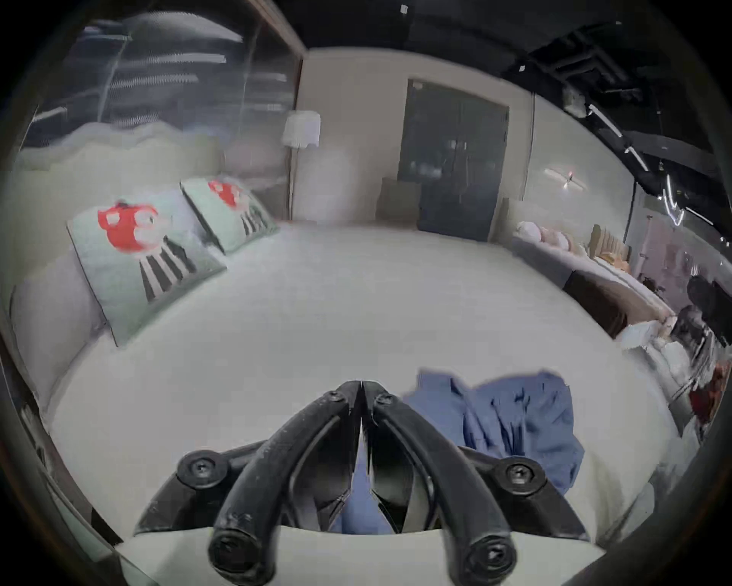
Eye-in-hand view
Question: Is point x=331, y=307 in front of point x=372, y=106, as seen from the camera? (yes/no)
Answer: Yes.

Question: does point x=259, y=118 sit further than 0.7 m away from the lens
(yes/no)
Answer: Yes.

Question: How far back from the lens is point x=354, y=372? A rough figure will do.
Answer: About 0.33 m.

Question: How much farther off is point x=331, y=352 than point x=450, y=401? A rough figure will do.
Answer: About 0.09 m.

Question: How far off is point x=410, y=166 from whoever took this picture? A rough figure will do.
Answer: About 2.40 m.

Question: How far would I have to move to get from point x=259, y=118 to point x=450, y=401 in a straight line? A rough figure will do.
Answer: About 2.40 m.

